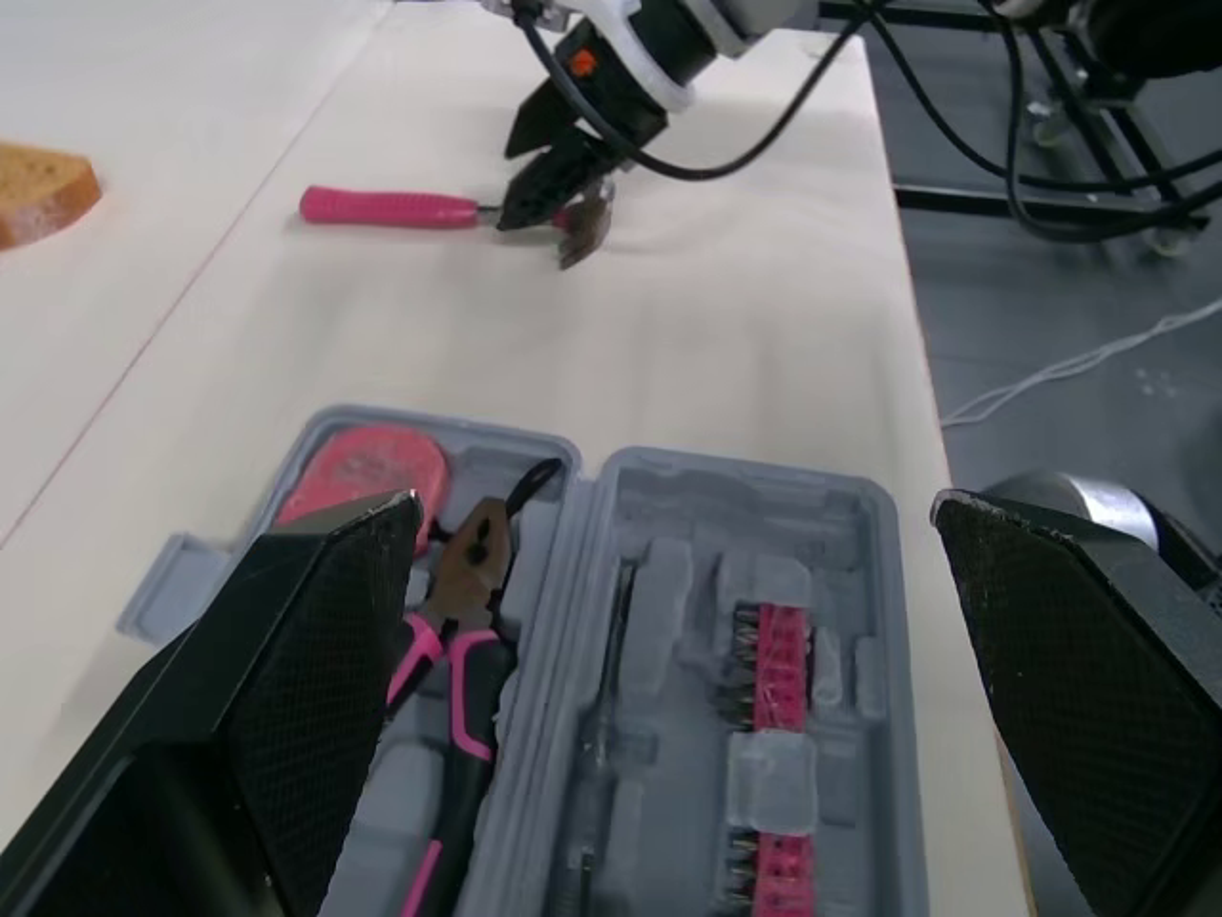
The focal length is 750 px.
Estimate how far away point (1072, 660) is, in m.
0.073
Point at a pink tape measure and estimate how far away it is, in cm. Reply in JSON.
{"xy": [358, 463], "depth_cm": 30.2}
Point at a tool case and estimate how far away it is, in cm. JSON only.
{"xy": [646, 801], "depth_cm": 23.9}
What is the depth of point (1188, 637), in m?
0.063
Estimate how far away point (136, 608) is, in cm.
25.1
